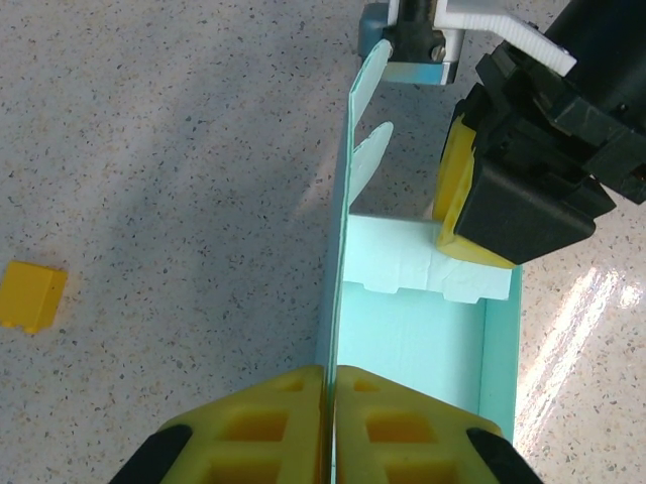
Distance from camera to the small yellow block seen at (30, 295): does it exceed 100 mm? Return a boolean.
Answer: true
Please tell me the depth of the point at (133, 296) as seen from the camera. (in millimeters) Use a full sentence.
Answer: Along the camera's viewing axis, the point at (133, 296) is 266 mm out.
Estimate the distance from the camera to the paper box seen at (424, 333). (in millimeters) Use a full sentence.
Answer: The scene depth at the paper box seen at (424, 333) is 252 mm.
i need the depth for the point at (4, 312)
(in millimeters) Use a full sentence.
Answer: From the lens, the point at (4, 312) is about 251 mm away.
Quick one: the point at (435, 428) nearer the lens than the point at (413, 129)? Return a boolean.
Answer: true
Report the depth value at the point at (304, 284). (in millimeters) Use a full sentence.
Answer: The point at (304, 284) has a depth from the camera of 262 mm.
